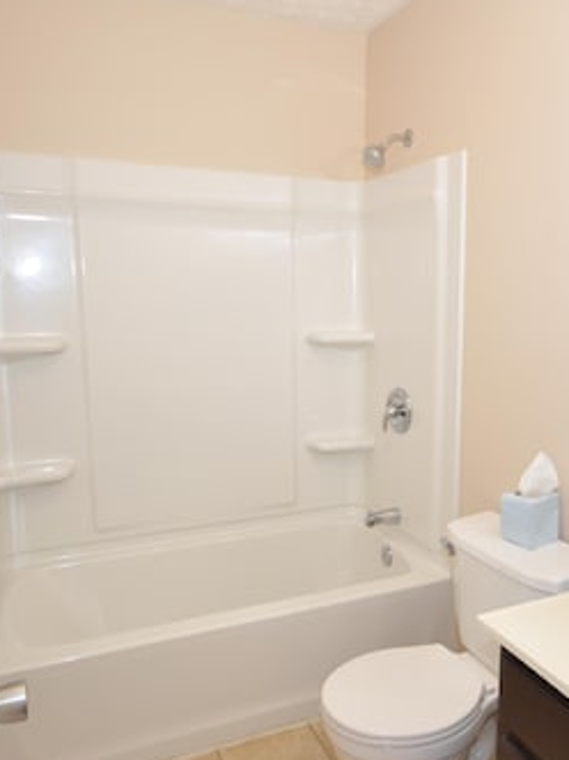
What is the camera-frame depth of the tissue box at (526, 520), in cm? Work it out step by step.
Edges: (499, 520), (560, 520)
Actual size parallel to the image plane: about 16.7 cm
Size in pixels = 560 - 499 = 61 px
Focal length: about 630 px
Depth = focal length * actual size / size in pixels = 630 * 16.7 / 61 = 172.5 cm
